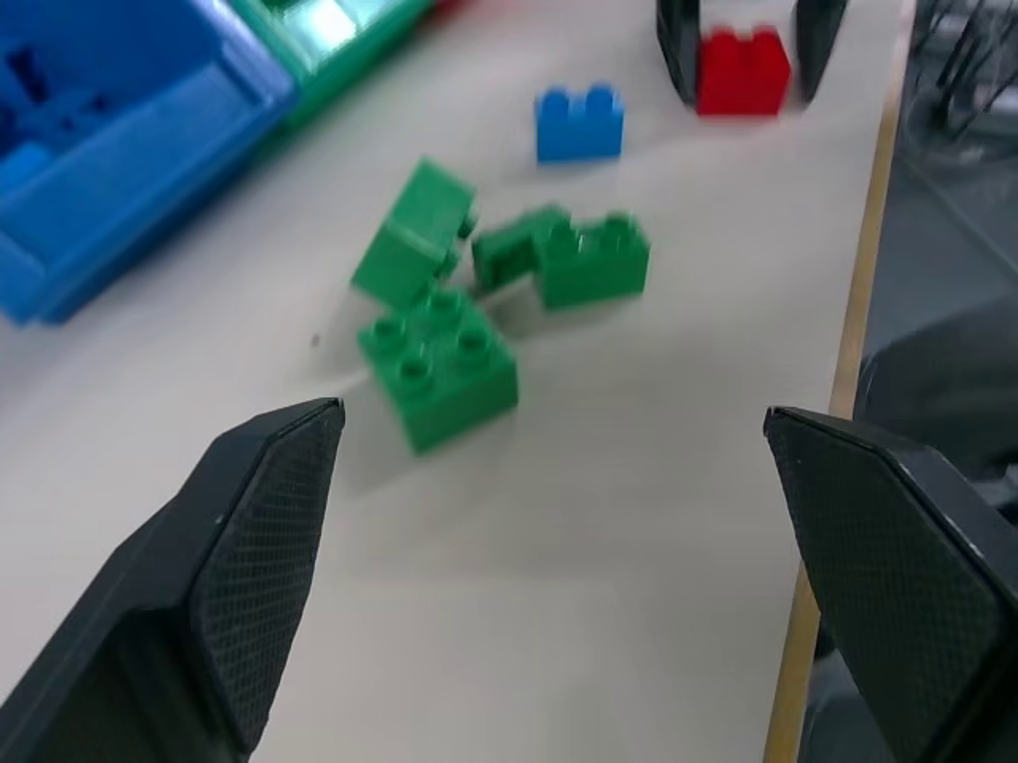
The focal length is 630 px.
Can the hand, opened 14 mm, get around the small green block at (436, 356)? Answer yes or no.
No.
